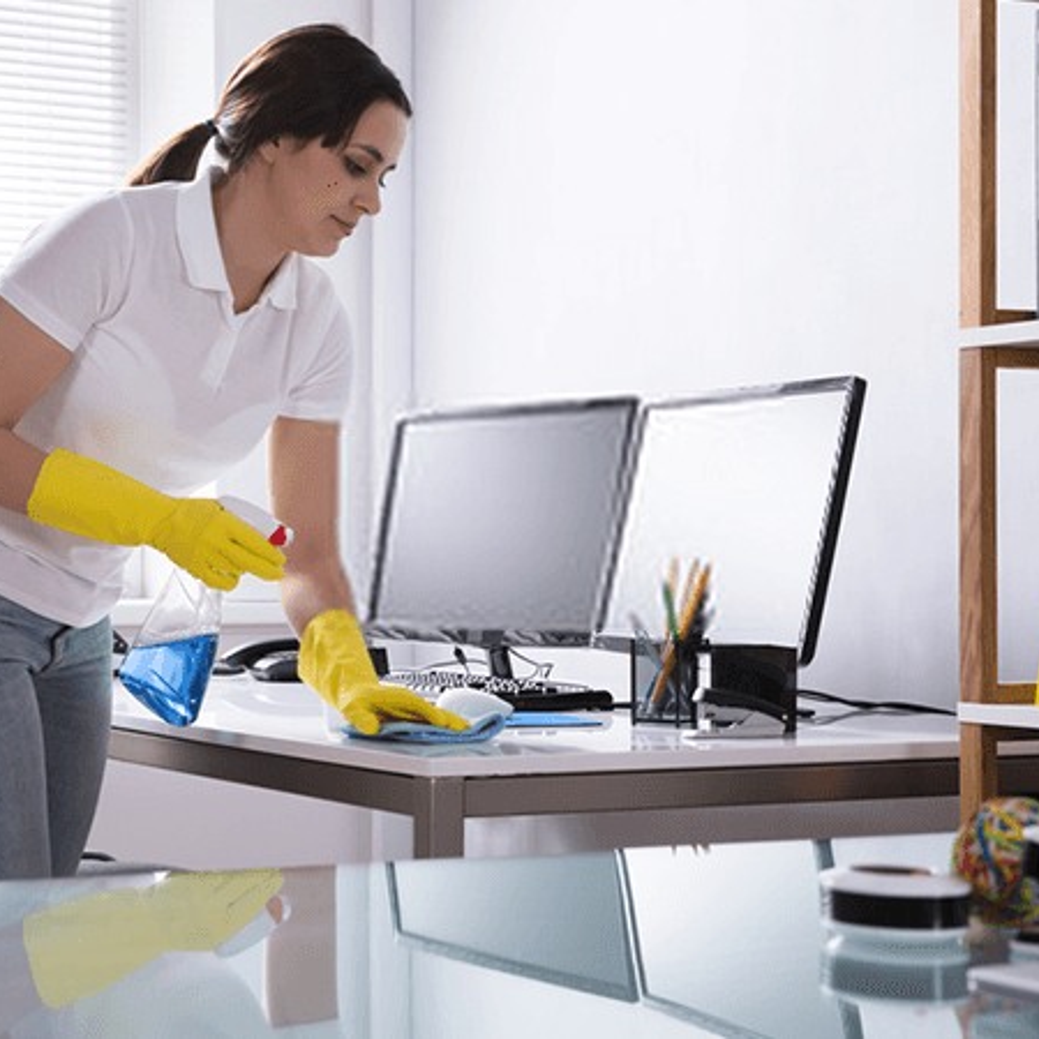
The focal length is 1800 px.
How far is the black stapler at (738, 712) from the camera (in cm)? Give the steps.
Opposite edges: (696, 716), (796, 723)
Real size ≈ 10.6 cm
Size in the image = √((796 - 696)² + (723 - 716)²) = 100 px
Depth = focal length × real size / size in the image = 1800 × 10.6 / 100 = 190.8 cm
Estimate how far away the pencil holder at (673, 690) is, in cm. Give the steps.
Opposite edges: (658, 640), (658, 723)
Real size ≈ 9.2 cm
Size in the image = 723 - 640 = 83 px
Depth = focal length × real size / size in the image = 1800 × 9.2 / 83 = 199.5 cm
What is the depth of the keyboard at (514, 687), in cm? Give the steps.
Opposite edges: (385, 680), (613, 697)
Real size ≈ 27.6 cm
Size in the image = √((613 - 385)² + (697 - 680)²) = 229 px
Depth = focal length × real size / size in the image = 1800 × 27.6 / 229 = 216.9 cm
